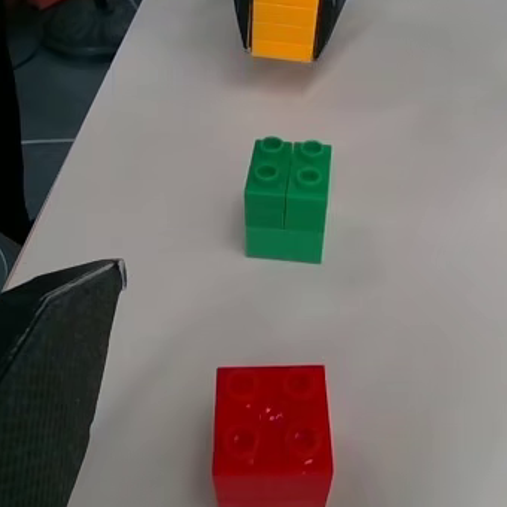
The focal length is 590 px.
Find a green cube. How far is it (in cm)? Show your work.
Pixel: (309, 181)
Opposite edges: (304, 229), (312, 140)
Apparent size = √((312 − 304)² + (229 − 140)²) = 89 px
Physical size ≈ 3.4 cm
Depth = focal length × physical size / apparent size = 590 × 3.4 / 89 = 22.5 cm
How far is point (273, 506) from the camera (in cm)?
15.8
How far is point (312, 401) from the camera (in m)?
0.154
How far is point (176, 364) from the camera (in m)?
0.199
